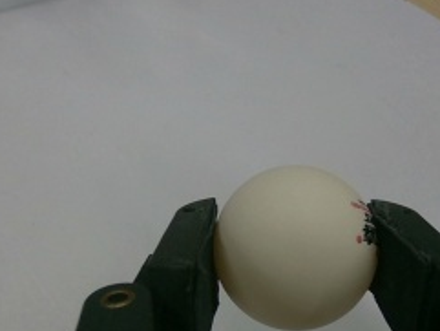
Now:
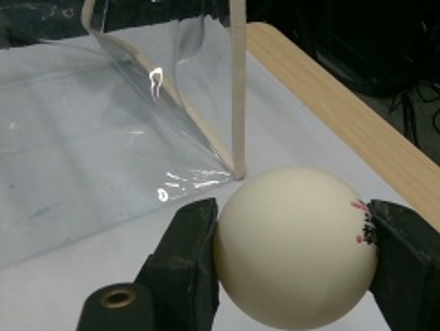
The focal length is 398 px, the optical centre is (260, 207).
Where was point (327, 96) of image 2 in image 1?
out of view
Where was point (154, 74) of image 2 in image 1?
out of view
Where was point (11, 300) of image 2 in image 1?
[1, 36]
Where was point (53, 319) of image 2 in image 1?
[46, 48]
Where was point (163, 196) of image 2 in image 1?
out of view
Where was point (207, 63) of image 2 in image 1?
out of view
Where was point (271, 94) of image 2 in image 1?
out of view
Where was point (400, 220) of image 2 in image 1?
on the gripper
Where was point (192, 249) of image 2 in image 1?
on the gripper
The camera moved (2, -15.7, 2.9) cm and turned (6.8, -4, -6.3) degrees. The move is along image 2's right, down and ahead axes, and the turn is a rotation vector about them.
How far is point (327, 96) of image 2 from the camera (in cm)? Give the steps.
Same point in image 1: out of view, so can't triangulate
Estimated depth ~ 49.0 cm
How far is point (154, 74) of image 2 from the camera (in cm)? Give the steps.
Same point in image 1: out of view, so can't triangulate
Estimated depth ~ 42.4 cm
